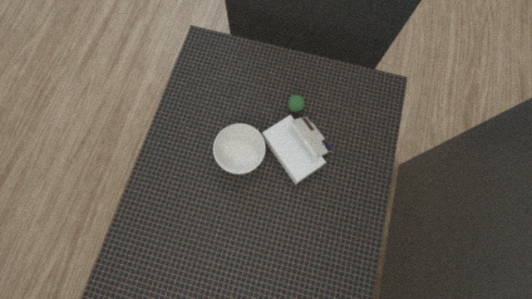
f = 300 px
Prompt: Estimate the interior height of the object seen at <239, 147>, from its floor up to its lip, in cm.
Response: 4.2

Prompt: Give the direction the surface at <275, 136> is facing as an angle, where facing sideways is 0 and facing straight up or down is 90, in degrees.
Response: 90

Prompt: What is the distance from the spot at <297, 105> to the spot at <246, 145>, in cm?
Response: 15.1

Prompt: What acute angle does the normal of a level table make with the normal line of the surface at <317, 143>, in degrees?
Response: 43

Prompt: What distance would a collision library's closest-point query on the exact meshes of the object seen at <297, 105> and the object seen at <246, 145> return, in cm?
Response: 10.2

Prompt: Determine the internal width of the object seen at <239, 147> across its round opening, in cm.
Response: 10.9

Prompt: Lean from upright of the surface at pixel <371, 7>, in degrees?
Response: 0

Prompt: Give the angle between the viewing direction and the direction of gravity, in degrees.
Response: 16

